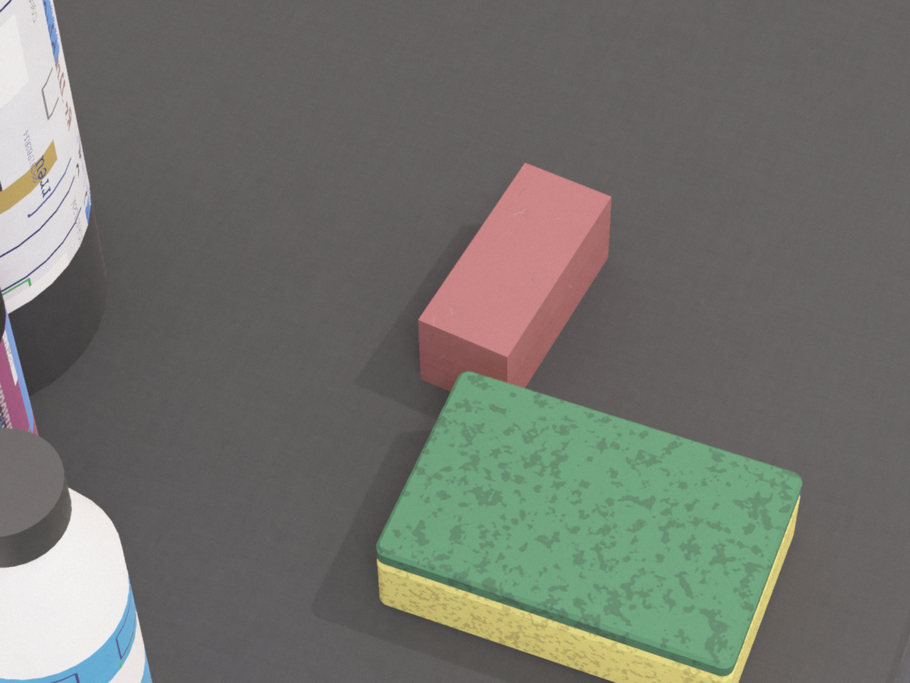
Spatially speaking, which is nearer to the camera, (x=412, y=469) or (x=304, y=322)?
(x=412, y=469)

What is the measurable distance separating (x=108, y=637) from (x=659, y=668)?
14.8 centimetres

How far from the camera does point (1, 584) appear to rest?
586 mm

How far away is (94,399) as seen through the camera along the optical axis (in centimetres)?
74.2

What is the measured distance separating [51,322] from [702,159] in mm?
210

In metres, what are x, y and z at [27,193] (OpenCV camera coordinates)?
(-0.115, -0.040, 0.684)

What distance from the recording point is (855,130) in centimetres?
80.0

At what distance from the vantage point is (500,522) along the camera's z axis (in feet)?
2.233

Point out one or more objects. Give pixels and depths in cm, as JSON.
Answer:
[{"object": "block", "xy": [516, 281], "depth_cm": 72.9}]

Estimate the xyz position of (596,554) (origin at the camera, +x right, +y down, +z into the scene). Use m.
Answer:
(0.037, 0.056, 0.674)

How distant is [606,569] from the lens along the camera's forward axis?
0.671 metres

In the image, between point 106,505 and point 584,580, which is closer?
point 584,580

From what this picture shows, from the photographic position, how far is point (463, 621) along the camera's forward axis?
68.7cm

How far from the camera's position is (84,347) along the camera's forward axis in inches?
29.57

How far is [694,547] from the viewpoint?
0.675 m

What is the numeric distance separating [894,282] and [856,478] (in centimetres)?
7.3

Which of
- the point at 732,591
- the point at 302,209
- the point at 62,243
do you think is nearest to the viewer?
the point at 732,591

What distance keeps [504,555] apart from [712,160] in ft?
0.582
